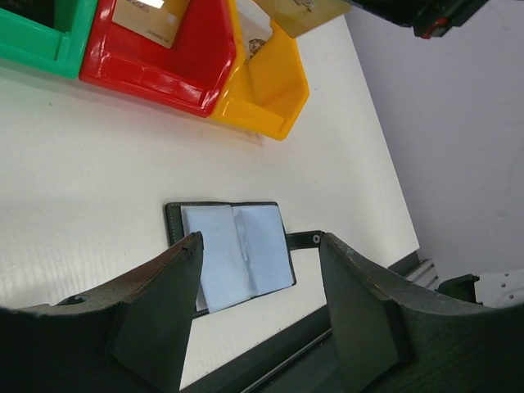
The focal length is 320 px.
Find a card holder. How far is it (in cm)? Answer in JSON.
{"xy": [257, 282], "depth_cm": 32.6}
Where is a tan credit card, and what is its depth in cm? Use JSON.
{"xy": [297, 16], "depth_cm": 25.1}
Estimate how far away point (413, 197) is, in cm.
79.2
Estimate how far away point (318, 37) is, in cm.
65.7
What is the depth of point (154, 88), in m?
0.267
